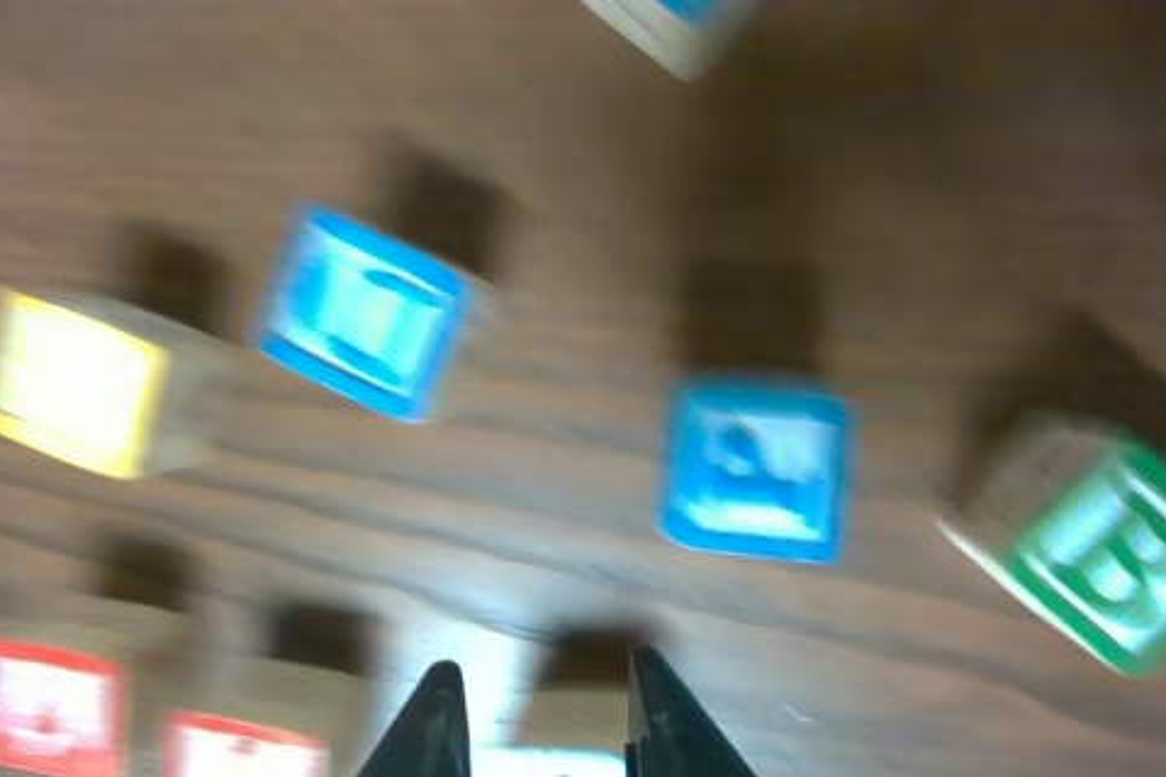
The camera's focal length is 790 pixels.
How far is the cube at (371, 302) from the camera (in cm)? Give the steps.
Real span ≈ 3.0 cm
Endpoints: (333, 389), (398, 242)
Apparent span = √((398 - 333)² + (389 - 242)²) = 161 px
Distance from the camera = focal length · real span / apparent span = 790 · 3.0 / 161 = 14.7 cm
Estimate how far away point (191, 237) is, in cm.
18.4
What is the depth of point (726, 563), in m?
0.17
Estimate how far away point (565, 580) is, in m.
0.18
